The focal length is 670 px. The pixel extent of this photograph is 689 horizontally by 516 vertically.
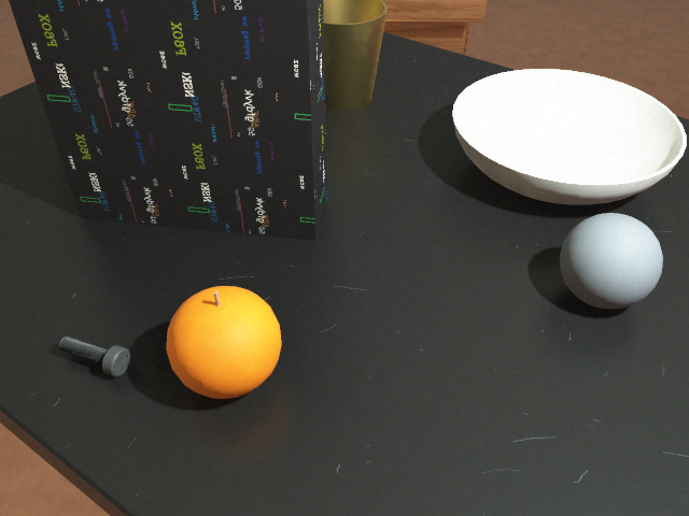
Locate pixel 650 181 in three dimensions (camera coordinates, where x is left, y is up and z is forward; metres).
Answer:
(-0.236, 0.059, 0.515)

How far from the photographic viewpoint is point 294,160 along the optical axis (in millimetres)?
485

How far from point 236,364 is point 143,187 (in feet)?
0.679

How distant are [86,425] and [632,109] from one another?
0.530 metres

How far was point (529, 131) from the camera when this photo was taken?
2.114 feet

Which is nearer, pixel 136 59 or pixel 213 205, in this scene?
pixel 136 59

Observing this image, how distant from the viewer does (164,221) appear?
0.544 meters

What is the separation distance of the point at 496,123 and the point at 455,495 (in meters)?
0.383

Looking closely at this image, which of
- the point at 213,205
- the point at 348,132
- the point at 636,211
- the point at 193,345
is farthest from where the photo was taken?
the point at 348,132

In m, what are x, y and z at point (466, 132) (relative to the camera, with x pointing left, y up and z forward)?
(-0.111, 0.114, 0.606)

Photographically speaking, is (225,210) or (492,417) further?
(225,210)

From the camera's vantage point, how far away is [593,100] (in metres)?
0.641

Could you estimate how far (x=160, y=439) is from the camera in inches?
15.61

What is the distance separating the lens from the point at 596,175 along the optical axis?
23.37 inches

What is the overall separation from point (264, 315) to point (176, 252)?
0.511ft

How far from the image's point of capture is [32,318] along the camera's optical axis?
469mm

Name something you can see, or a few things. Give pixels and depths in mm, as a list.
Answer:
- bowl [567, 135]: 641 mm
- bolt [99, 355]: 427 mm
- cup [351, 51]: 637 mm
- ball [610, 260]: 434 mm

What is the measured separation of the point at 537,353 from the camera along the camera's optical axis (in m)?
0.446
